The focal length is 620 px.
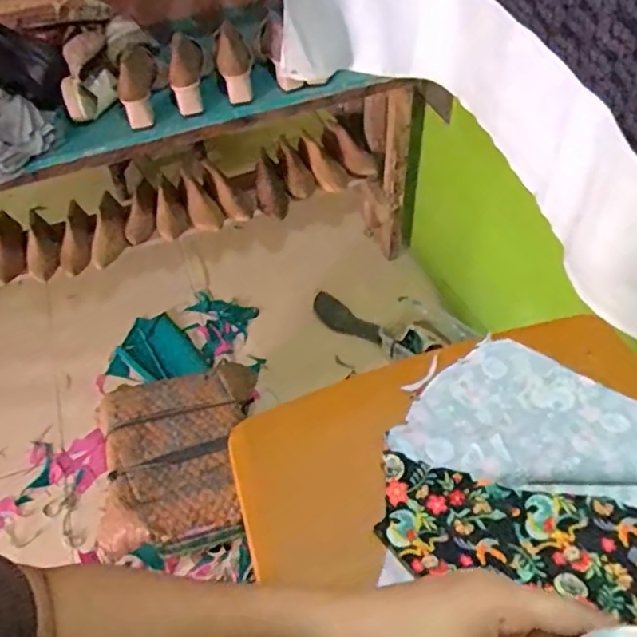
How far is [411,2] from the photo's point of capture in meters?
1.162

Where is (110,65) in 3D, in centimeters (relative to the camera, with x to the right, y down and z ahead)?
(-40.0, -48.5, 116.7)

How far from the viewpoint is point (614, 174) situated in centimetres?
78.4

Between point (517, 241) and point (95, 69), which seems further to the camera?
point (517, 241)

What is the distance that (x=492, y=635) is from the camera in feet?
0.955

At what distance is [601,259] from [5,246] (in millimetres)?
1323

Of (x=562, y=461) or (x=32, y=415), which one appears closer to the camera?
(x=562, y=461)

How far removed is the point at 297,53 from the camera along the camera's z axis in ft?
3.848

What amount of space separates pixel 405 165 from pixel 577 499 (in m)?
1.018

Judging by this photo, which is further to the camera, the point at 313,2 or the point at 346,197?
the point at 346,197

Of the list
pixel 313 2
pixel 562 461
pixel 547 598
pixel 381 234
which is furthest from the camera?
pixel 381 234

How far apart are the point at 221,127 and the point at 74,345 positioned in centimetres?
75.2

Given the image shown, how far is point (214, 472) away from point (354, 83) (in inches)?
30.91

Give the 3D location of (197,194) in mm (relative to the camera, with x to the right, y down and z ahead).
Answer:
(-305, -313, 1544)

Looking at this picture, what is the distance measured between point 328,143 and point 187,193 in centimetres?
39.9

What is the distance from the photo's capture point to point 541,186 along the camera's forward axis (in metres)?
0.982

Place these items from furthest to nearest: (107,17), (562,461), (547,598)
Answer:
(107,17)
(562,461)
(547,598)

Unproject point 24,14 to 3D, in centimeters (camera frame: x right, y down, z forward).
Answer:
(-55.1, -56.9, 112.9)

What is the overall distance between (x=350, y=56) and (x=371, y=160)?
388 mm

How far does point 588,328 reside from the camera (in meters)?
0.724

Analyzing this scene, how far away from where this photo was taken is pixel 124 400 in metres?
1.214

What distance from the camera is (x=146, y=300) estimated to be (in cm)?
167.0

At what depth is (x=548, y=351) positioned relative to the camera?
72.0cm
